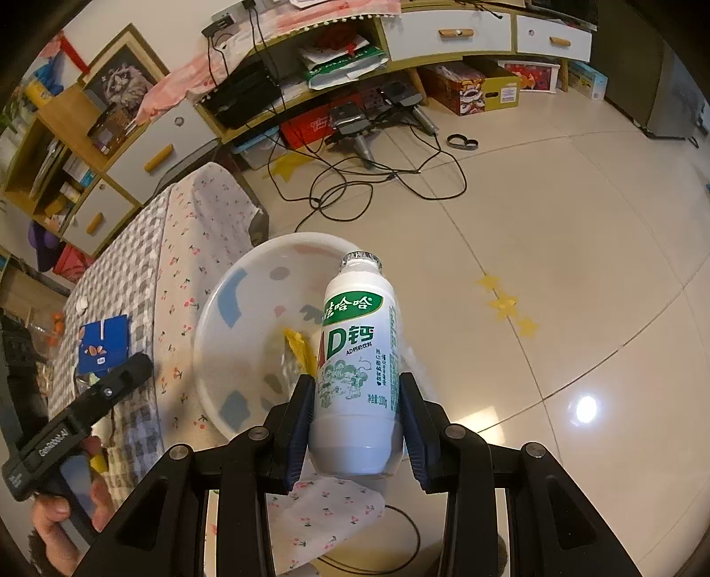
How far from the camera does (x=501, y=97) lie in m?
0.604

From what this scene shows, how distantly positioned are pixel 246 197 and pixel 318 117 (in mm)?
428

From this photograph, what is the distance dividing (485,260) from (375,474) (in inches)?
19.95

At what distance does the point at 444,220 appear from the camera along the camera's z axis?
55.2 cm

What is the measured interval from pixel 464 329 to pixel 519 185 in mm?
405

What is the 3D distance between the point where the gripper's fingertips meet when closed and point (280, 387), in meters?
0.208

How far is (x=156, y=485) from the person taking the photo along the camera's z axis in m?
0.048

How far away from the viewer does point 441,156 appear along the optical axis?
623 millimetres

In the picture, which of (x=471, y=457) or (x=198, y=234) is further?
(x=198, y=234)

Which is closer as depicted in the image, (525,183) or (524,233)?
(524,233)

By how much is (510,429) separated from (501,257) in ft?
1.082

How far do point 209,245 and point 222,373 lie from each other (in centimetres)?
17.7

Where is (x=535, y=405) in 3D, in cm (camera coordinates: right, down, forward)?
(31.1, 16.2, 38.1)

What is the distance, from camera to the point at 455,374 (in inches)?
17.43

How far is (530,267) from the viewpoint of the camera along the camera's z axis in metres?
0.465

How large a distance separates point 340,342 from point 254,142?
34.01 inches

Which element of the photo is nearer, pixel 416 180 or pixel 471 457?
pixel 471 457

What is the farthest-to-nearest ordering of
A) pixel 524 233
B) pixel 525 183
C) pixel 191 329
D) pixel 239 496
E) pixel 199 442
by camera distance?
pixel 525 183 > pixel 524 233 > pixel 191 329 > pixel 199 442 > pixel 239 496

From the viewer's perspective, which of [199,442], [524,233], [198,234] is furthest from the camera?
[524,233]

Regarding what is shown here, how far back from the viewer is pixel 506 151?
1.901 ft

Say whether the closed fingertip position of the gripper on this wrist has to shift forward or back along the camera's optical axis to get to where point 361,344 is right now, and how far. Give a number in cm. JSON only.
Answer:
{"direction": "back", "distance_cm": 2.1}

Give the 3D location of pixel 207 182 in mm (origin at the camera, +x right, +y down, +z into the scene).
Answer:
(-260, -227, 386)

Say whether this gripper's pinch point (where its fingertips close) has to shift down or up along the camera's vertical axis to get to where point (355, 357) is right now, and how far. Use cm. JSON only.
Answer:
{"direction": "up", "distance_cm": 1.9}

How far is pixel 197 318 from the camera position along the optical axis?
244 mm

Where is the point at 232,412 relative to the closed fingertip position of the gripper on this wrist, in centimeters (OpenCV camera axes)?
(-10.9, 5.1, 8.0)

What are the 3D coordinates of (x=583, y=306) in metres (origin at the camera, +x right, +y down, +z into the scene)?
(0.453, -0.013, 0.406)

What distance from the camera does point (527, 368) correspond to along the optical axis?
0.408m
